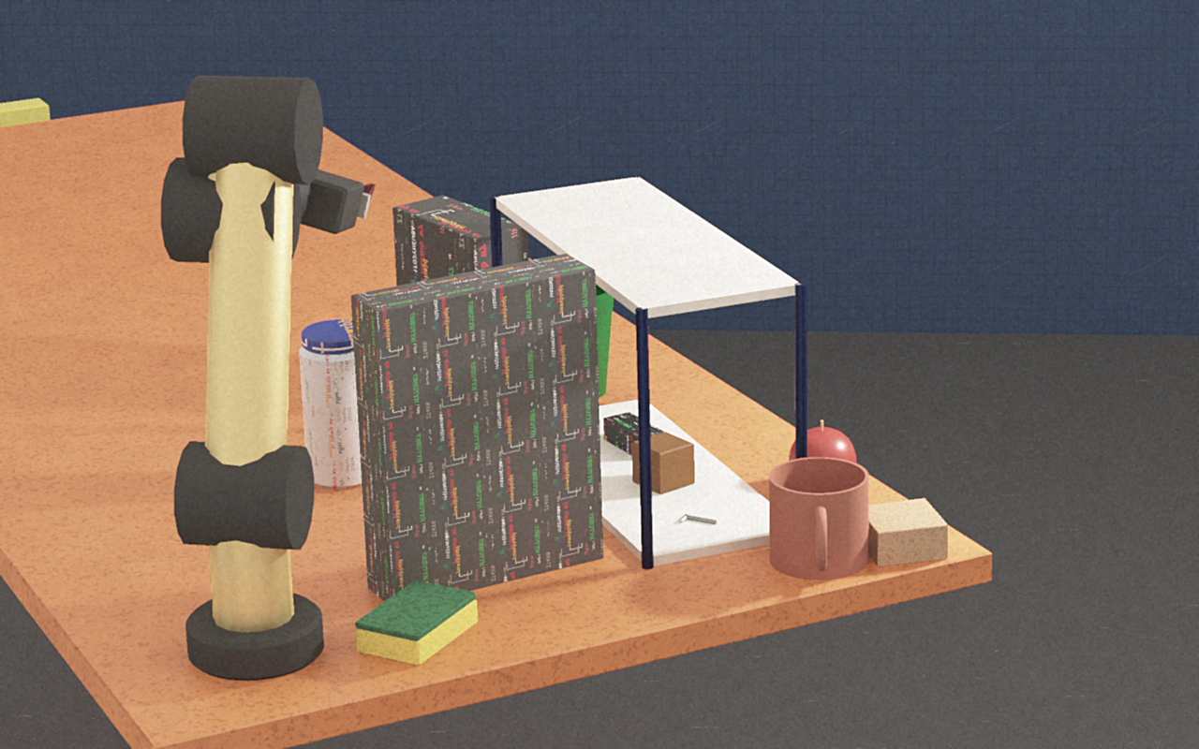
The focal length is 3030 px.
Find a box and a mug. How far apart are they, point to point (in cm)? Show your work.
Box: at (480, 425), depth ≈ 262.9 cm
Mug: at (819, 518), depth ≈ 263.1 cm
Gap across the image ≈ 30.5 cm
Depth gap = 263.1 − 262.9 = 0.2 cm
Total distance = √(gap across the image² + depth gap²) = √(30.5² + 0.2²) = 30.5 cm
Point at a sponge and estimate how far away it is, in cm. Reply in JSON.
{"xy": [416, 623], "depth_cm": 254.6}
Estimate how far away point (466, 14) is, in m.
5.93
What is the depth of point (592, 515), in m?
2.71
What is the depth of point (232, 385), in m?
2.48
